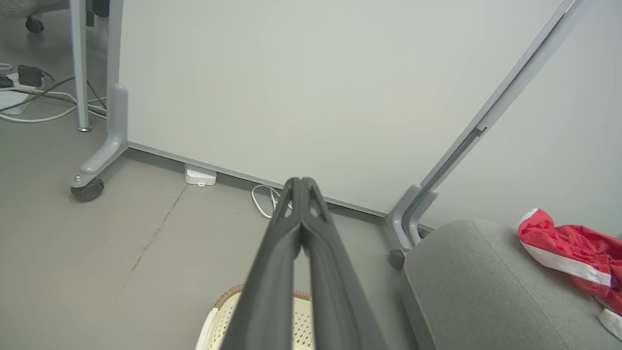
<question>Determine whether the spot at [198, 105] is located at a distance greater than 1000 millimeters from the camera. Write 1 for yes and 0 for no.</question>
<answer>0</answer>
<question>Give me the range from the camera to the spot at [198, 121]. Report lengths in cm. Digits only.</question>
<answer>68.2</answer>
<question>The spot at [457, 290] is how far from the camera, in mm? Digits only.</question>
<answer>520</answer>
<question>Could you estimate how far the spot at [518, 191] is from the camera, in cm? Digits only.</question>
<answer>92.4</answer>
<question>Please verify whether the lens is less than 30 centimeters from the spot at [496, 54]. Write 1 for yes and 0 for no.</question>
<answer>0</answer>
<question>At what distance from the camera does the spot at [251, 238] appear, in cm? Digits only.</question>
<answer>71.0</answer>
